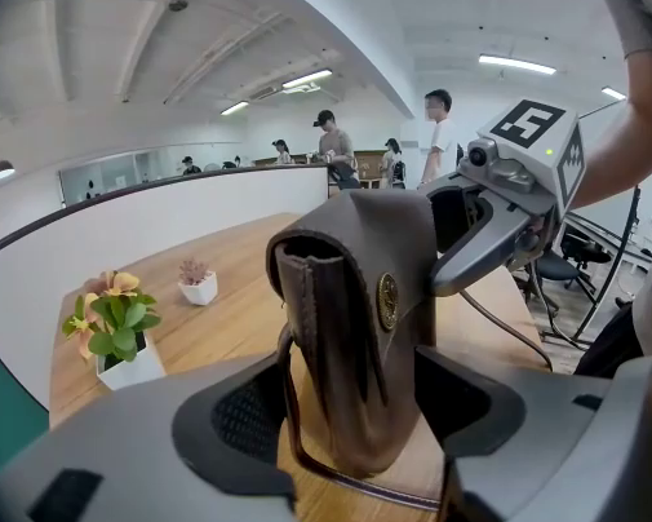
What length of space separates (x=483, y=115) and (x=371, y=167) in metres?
2.703

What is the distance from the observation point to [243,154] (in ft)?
18.392

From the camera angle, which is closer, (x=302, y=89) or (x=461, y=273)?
(x=461, y=273)

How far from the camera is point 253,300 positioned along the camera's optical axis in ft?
1.143

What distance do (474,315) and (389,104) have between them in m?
4.999

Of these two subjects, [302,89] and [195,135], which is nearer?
[302,89]

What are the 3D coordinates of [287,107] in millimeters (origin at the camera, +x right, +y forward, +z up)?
(-1167, 4430, 4102)

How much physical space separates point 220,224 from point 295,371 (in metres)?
0.759

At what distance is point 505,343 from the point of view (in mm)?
201

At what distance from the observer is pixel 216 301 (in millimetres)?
347

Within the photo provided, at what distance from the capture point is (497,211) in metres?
0.110

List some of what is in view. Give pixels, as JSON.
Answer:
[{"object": "round brass stud", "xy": [387, 299]}, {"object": "white half wall", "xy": [134, 230]}, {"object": "backpack", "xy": [360, 306]}]

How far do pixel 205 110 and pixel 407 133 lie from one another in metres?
5.599

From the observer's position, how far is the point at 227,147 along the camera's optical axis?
17.266 ft

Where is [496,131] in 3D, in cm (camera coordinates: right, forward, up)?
(14.4, 10.9, 11.3)

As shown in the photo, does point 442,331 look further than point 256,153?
No

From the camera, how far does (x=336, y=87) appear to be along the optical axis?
3.736 metres

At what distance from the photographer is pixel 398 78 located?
209.5cm
